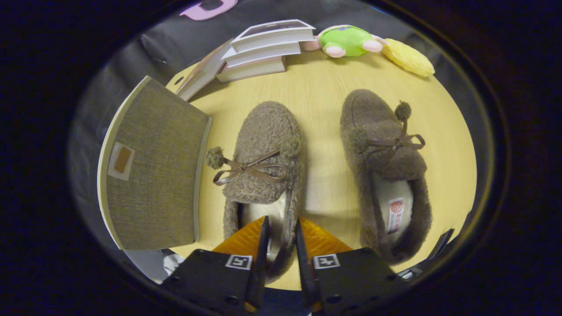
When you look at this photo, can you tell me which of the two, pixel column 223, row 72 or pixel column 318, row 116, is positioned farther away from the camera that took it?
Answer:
Pixel column 223, row 72
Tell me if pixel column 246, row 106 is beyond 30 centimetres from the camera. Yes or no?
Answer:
No
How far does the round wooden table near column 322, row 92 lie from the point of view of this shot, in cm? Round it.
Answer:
22 centimetres
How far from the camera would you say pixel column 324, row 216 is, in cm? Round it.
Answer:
16 centimetres
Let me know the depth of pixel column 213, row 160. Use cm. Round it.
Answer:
11 centimetres
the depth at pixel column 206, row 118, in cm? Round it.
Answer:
24 centimetres
